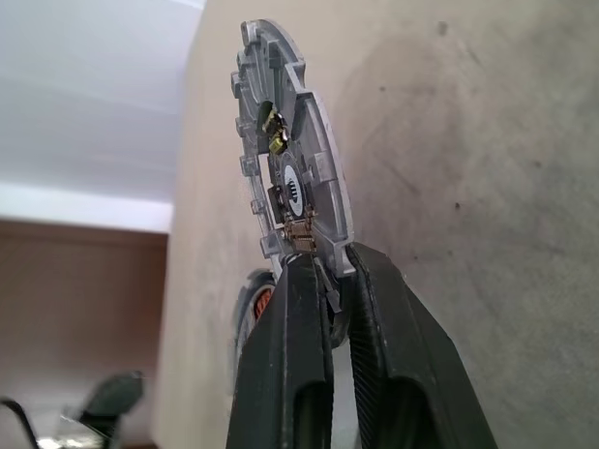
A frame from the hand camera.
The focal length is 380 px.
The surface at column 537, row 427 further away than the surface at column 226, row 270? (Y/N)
N
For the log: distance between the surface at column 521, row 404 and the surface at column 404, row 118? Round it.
10cm
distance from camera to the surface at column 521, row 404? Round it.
10cm
